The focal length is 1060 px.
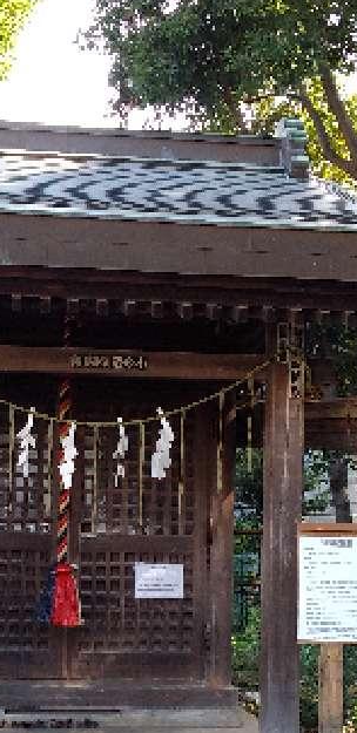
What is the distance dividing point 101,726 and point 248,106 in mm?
12866

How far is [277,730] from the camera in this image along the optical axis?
265 inches

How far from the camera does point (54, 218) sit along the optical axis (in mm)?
6165

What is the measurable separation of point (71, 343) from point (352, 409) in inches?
89.0

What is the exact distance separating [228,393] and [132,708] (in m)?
2.71

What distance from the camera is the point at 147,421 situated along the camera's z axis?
7.97 meters

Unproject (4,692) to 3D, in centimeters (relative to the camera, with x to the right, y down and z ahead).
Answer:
(-143, 269, 846)

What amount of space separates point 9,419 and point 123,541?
1.41 metres

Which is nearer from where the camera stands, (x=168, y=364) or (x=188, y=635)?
(x=168, y=364)

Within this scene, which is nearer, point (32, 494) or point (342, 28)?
point (32, 494)

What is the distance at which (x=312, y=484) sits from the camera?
22.2m

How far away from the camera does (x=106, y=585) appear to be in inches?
349

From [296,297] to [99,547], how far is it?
3.23 meters

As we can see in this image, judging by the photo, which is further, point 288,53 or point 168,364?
point 288,53

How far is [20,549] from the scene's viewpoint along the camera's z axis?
871 cm

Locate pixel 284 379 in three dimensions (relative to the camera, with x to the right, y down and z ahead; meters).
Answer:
(0.70, 0.09, 7.09)

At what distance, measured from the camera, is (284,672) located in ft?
22.3

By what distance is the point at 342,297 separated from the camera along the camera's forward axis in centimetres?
668

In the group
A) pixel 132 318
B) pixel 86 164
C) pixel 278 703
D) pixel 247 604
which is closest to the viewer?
pixel 278 703

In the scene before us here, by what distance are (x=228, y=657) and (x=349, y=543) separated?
3.15m

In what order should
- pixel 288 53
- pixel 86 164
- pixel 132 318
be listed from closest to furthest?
1. pixel 132 318
2. pixel 86 164
3. pixel 288 53

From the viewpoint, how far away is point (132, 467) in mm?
9004

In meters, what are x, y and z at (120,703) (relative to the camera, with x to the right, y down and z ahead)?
(-0.47, 2.79, 8.55)
